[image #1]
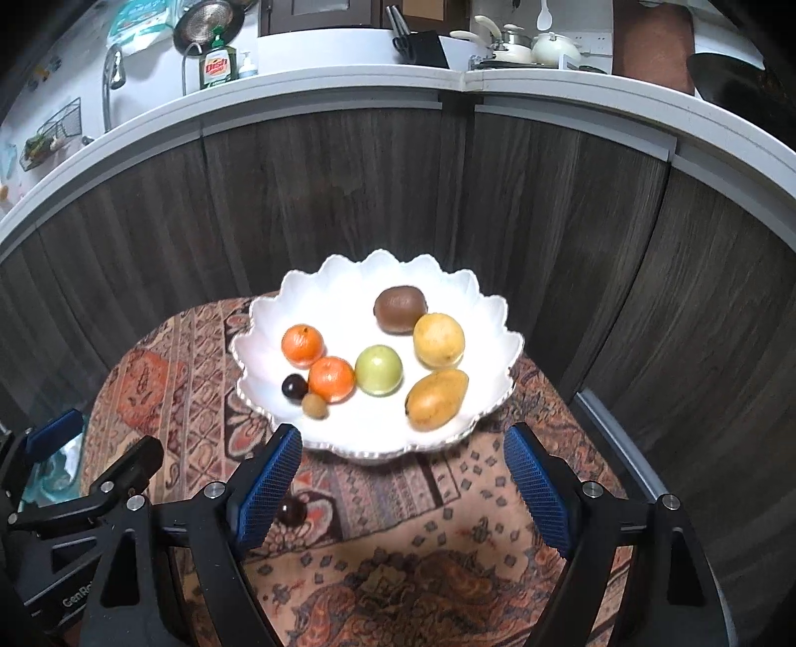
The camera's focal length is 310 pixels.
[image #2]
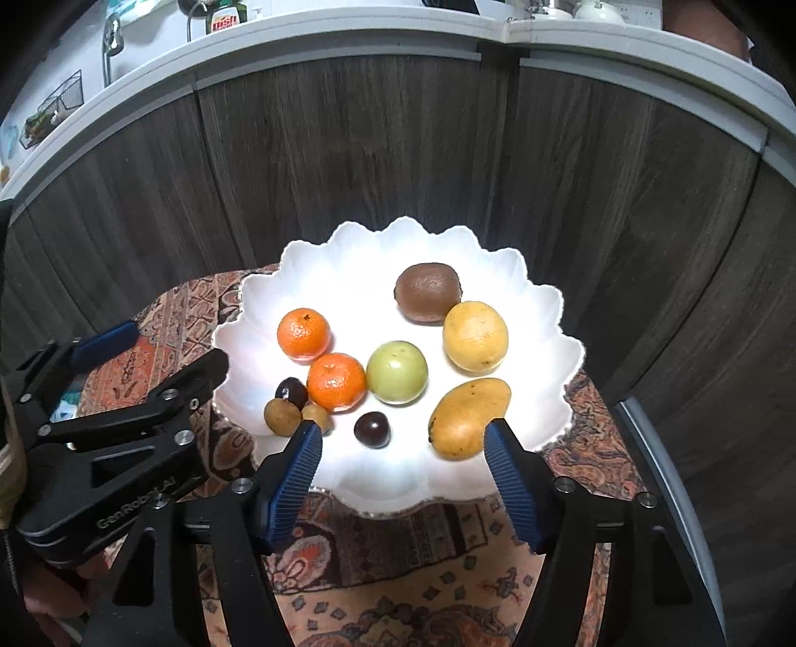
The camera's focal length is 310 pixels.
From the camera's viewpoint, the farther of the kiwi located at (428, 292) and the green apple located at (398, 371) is the kiwi.
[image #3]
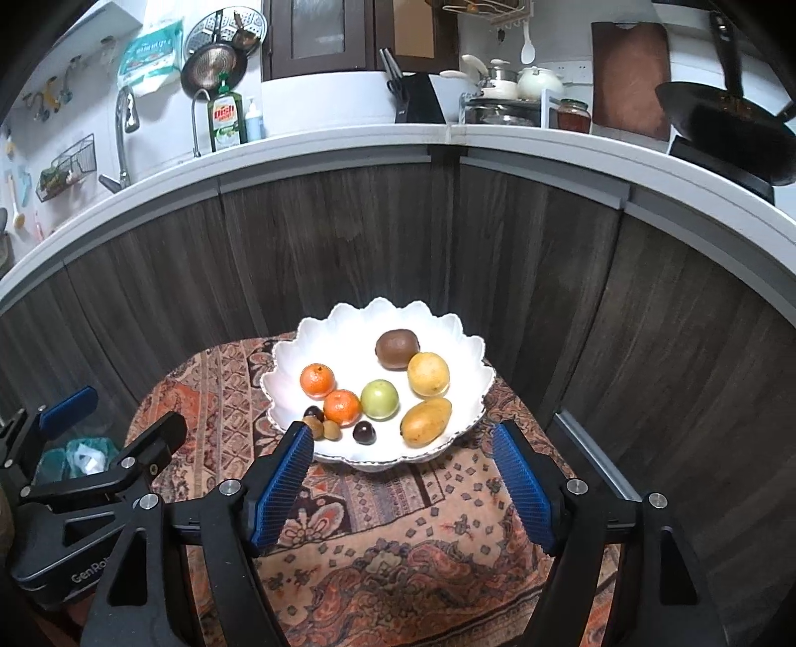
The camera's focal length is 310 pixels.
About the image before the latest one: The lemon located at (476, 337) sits 0.23 metres from the camera.
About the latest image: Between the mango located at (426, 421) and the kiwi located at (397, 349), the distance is 0.13 metres.
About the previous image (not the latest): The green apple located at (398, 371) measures 0.05 metres across.
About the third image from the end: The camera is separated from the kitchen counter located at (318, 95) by 0.34 metres.
